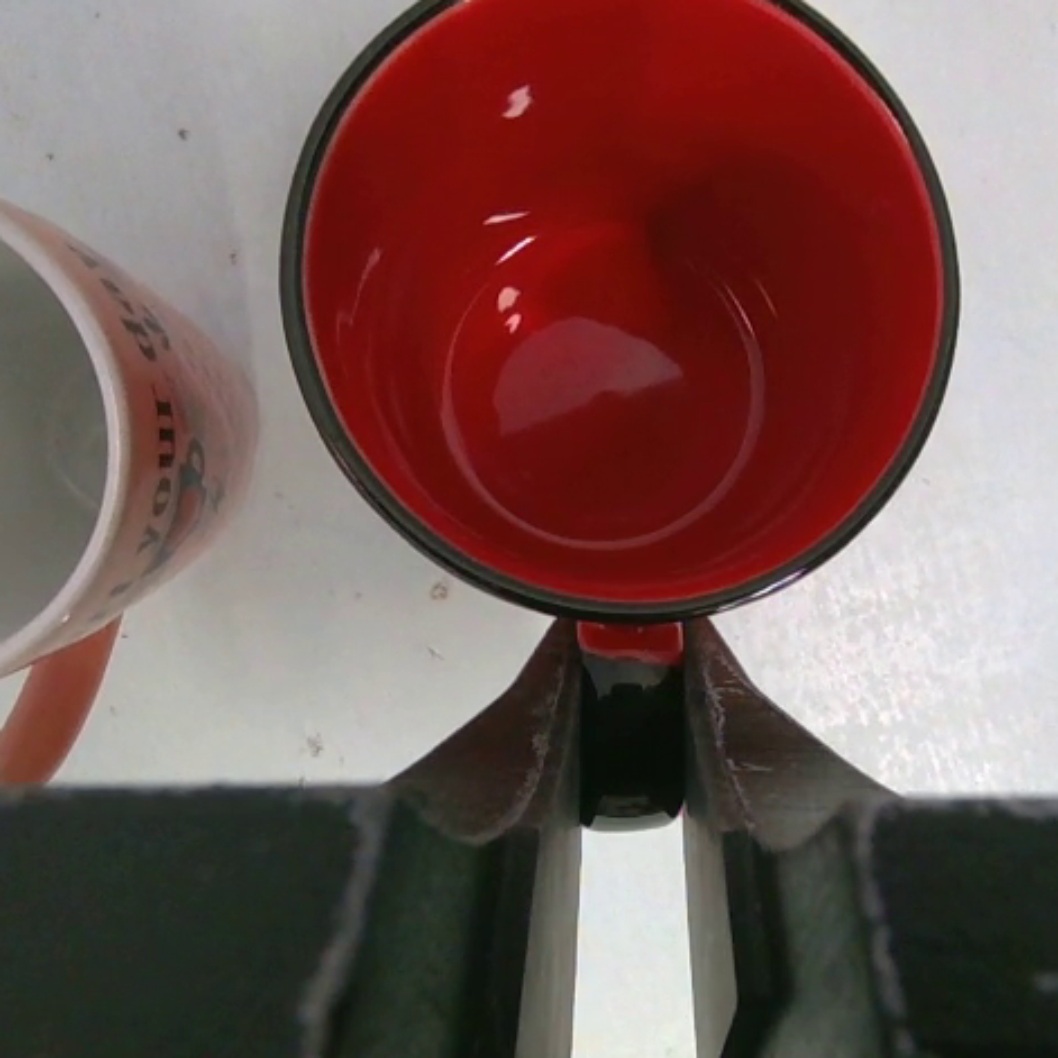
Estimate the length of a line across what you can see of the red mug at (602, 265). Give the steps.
Real size ≈ 8.5 cm
Opposite edges: (376, 39), (862, 525)
Size in pixels = sqrt((862 - 376)^2 + (525 - 39)^2) = 687 px
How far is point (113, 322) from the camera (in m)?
0.114
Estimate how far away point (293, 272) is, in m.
0.104
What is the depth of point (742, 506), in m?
0.161
